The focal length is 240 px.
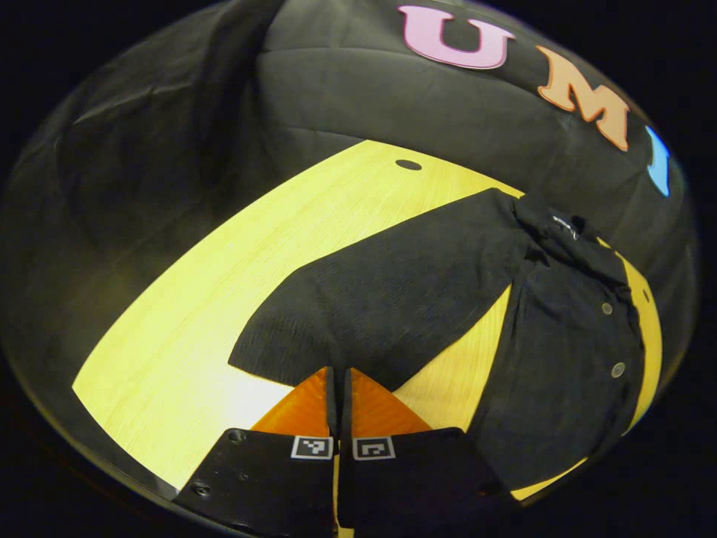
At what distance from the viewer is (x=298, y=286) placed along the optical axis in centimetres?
17.9

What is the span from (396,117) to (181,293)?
2.097 feet

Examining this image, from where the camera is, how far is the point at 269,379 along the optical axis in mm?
128

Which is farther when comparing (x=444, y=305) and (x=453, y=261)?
(x=453, y=261)

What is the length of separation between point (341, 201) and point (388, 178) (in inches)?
4.67

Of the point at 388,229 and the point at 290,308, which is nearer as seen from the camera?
the point at 290,308

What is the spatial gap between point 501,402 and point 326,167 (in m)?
0.41

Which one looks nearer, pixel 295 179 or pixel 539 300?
pixel 539 300

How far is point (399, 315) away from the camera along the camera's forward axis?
174mm

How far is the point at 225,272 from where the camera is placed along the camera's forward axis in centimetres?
18.3

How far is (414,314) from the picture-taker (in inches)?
6.93

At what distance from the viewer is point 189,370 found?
11.8 centimetres

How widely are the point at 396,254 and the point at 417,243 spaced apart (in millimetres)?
32

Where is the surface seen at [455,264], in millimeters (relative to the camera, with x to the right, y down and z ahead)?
(97, -6, 220)

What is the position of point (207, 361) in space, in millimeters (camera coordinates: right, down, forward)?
(-103, 72, 127)

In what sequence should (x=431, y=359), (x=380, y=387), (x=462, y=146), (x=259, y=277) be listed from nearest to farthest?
1. (x=380, y=387)
2. (x=431, y=359)
3. (x=259, y=277)
4. (x=462, y=146)

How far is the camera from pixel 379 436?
69mm

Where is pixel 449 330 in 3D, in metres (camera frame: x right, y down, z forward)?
(0.071, 0.054, 0.169)

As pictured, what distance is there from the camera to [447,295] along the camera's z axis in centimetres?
19.2

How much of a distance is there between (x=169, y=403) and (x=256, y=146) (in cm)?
78.7

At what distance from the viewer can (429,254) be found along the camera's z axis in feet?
0.74

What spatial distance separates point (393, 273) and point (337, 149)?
0.57 meters

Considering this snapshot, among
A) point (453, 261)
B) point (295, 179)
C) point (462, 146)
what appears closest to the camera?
point (453, 261)
